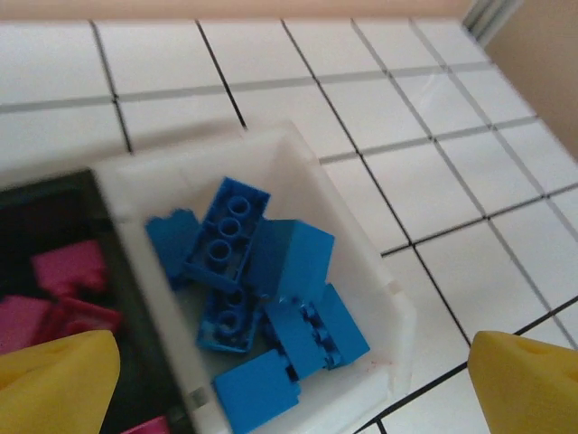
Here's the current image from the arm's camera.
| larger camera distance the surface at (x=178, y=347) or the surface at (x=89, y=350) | The surface at (x=178, y=347) |
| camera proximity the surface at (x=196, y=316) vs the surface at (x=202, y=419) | The surface at (x=202, y=419) |
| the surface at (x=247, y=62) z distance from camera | 36.4 cm |
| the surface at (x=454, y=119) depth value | 41.3 cm |
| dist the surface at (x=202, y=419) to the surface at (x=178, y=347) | 3.0 cm |
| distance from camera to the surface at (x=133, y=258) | 16.4 cm |
